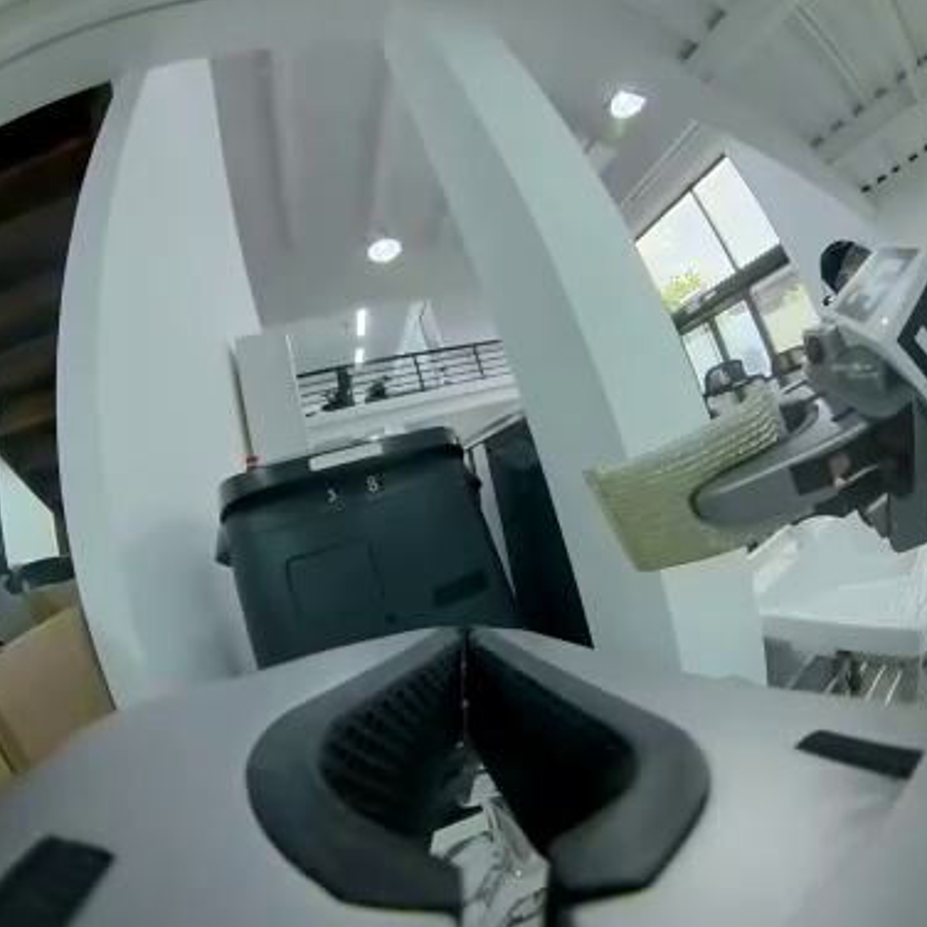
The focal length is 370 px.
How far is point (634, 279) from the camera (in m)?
0.616
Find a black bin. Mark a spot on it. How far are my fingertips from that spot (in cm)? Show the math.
Where the fingertips would meet: at (491, 617), depth ≈ 11.0 cm
Black bin: at (356, 543), depth ≈ 68.8 cm
Forward = object depth − fingertip depth = 68.8 − 11.0 = 57.8 cm
Right of the fingertips ≈ -21.9 cm
Down from the fingertips ≈ 13.4 cm
Total distance = √(forward² + right² + down²) = √(57.8² + (-21.9)² + 13.4²) = 63.2 cm
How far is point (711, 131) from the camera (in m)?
4.107
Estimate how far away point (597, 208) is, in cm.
63.3
